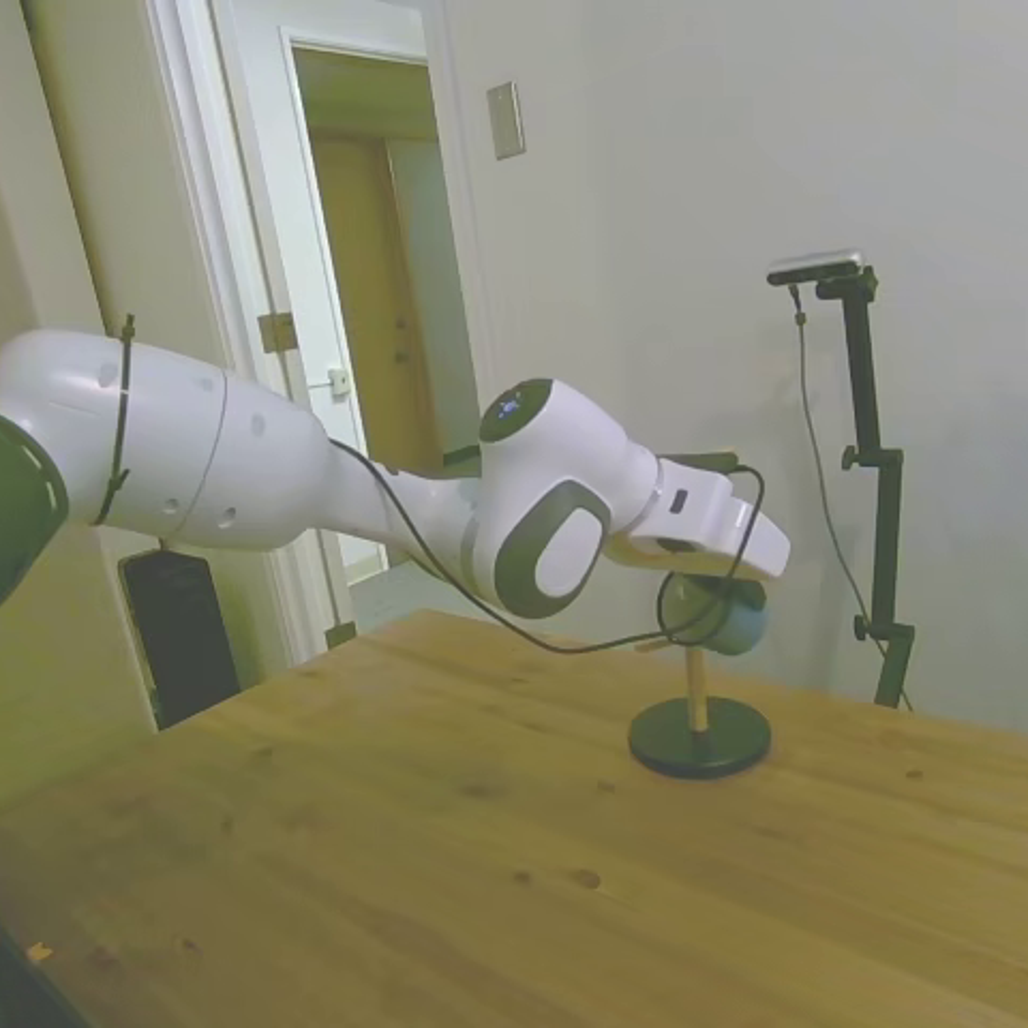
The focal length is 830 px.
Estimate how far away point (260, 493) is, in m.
0.477
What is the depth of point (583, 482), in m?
0.622
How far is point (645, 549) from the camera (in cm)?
69.0
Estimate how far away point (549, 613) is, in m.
0.629
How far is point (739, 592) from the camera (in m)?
0.784
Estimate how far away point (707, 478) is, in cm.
66.8
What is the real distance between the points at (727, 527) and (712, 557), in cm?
4.9
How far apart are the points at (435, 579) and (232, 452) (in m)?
0.269
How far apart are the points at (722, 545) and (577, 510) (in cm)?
13.0
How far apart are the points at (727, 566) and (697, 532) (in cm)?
7.6
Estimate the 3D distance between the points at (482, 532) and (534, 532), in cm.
4.5
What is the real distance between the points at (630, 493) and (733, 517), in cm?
8.5
